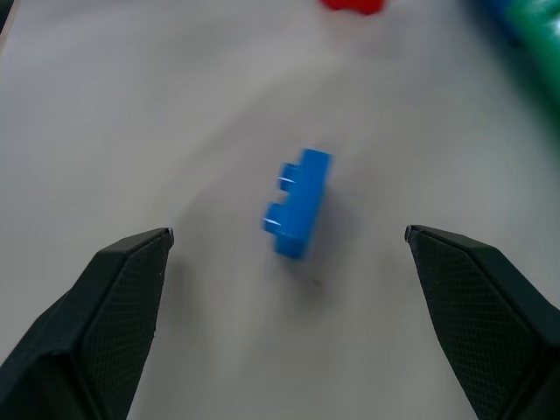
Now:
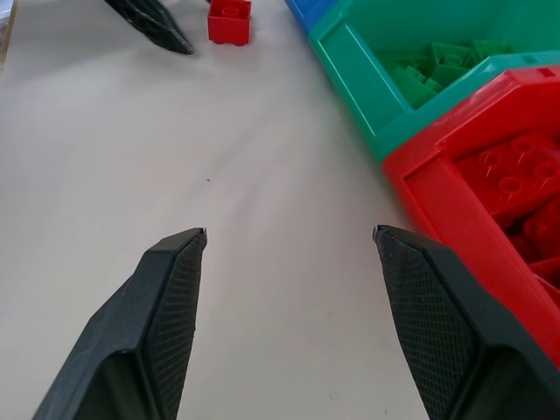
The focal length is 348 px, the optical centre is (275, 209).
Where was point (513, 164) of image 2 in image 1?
out of view
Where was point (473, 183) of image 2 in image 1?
out of view
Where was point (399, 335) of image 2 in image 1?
on the gripper
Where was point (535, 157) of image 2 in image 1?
out of view
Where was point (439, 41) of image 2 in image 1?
out of view
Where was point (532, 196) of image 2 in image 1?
out of view
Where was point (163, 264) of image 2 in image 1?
on the gripper
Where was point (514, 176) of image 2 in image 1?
out of view
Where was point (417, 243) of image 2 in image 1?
on the gripper
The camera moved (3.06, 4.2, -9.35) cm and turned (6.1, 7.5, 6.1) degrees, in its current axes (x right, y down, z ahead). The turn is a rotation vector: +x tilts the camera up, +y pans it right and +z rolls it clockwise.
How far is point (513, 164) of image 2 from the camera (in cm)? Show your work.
Same point in image 1: out of view, so can't triangulate
Depth ≈ 17.1 cm
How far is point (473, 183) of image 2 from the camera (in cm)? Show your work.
Same point in image 1: out of view, so can't triangulate
Depth ≈ 17.4 cm
